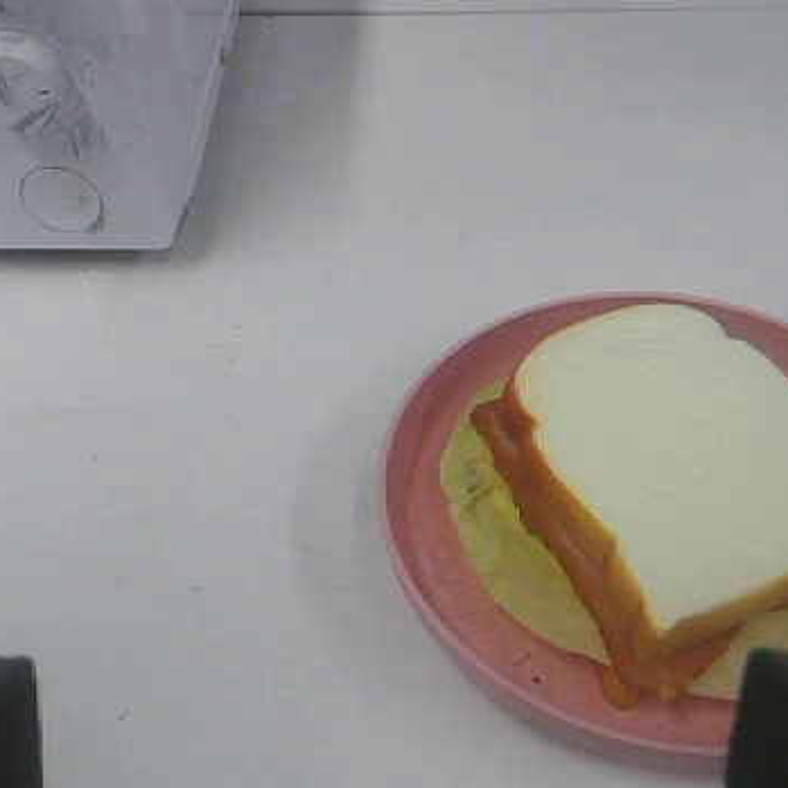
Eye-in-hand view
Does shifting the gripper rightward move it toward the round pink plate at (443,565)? Yes
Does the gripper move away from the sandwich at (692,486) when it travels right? No
